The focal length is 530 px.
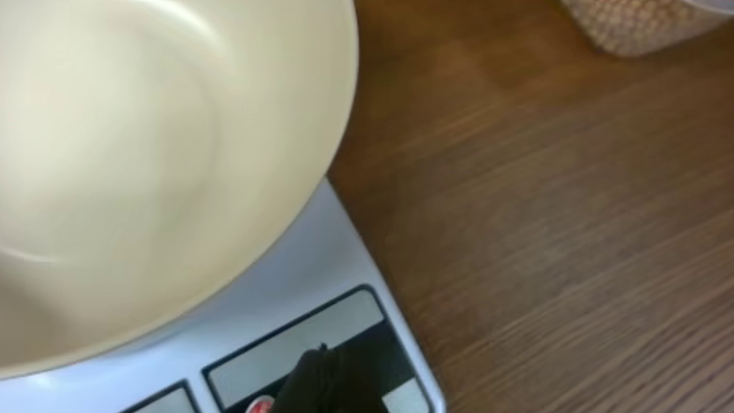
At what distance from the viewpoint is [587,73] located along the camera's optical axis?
289 mm

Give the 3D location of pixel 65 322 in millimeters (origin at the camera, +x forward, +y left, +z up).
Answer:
(147, 87, -34)

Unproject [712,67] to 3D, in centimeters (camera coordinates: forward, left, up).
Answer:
(31.2, -20.0, 8.1)

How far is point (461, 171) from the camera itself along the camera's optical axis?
25.0 centimetres

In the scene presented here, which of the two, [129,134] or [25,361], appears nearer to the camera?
[25,361]

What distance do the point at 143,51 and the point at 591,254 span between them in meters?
0.212

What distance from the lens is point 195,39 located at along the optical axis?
0.192m

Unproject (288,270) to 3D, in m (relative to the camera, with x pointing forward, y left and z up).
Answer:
(0.193, 0.029, -0.023)

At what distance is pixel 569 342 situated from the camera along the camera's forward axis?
0.767 feet

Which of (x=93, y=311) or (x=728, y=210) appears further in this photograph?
(x=728, y=210)

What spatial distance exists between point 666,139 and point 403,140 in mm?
147

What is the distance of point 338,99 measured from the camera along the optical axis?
0.132 meters

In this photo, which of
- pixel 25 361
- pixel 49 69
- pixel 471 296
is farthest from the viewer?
pixel 471 296

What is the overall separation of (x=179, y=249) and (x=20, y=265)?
49 mm

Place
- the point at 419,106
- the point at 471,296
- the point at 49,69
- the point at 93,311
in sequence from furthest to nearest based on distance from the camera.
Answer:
the point at 419,106 → the point at 471,296 → the point at 49,69 → the point at 93,311

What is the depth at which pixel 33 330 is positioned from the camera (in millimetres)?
138

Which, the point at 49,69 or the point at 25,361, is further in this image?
the point at 49,69

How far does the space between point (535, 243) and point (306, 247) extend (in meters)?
0.111

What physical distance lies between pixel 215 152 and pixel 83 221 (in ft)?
0.160

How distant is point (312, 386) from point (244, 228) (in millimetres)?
89

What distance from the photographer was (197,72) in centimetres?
19.0

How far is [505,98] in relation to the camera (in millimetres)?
271

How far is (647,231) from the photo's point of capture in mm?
263
